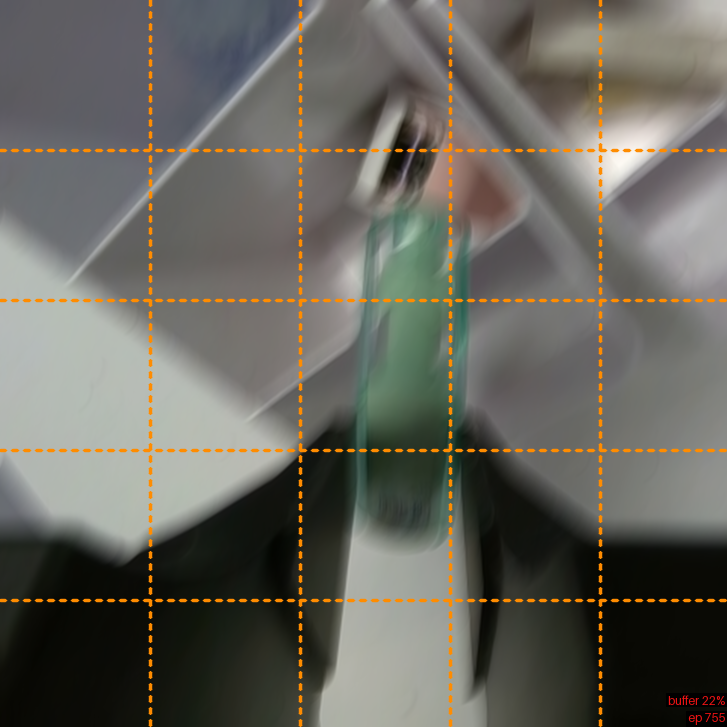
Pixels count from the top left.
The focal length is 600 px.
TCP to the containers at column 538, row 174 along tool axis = 1.4 inches
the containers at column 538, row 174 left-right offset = right: 1.2 inches
